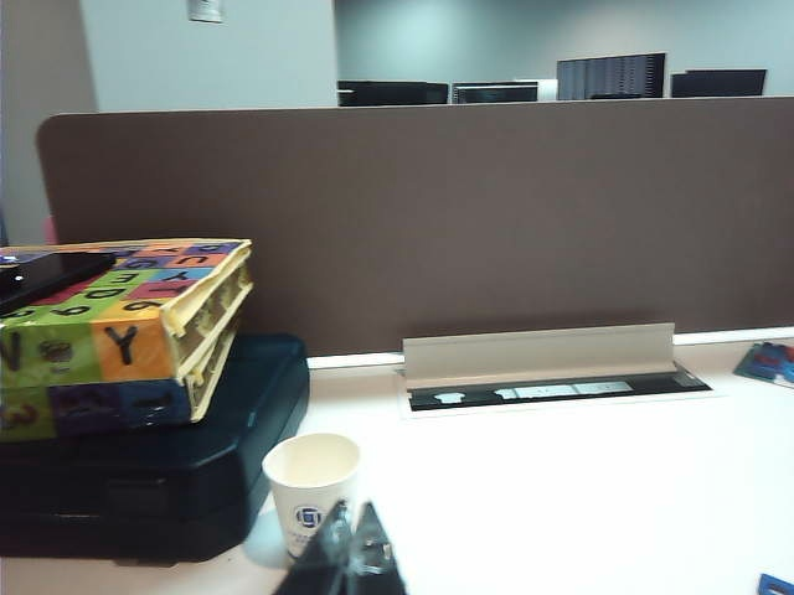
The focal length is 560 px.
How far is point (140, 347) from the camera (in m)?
0.426
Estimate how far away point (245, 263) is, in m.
0.666
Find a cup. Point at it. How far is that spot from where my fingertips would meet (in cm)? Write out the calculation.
Where the fingertips would meet: pixel (352, 524), depth ~ 9.5 cm
Cup: pixel (312, 491), depth ~ 39.7 cm
Forward = object depth - fingertip depth = 39.7 - 9.5 = 30.2 cm
Right of the fingertips ~ -5.8 cm
Down from the fingertips ~ 9.8 cm
Straight-line distance = sqrt(forward**2 + right**2 + down**2) = sqrt(30.2**2 + (-5.8)**2 + 9.8**2) = 32.3 cm
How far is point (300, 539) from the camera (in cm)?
41.8
